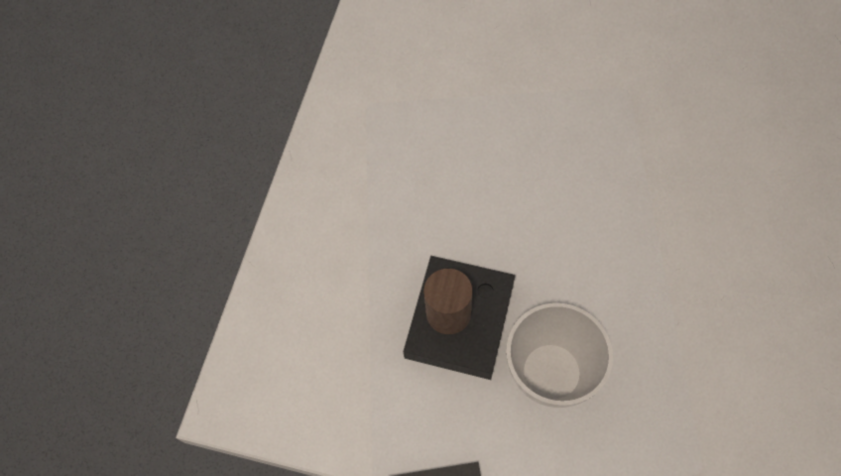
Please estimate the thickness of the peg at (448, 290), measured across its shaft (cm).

4 cm

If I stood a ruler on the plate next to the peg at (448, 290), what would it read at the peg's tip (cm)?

5 cm

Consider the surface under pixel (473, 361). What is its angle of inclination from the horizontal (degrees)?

0°

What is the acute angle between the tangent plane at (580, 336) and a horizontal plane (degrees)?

73°

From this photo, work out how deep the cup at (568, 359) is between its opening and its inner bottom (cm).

6 cm

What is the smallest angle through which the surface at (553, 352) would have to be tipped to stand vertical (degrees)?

90°

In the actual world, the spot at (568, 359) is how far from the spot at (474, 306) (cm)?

10 cm

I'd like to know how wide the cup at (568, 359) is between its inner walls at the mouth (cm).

8 cm

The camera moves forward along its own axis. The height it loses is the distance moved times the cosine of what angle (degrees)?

25°

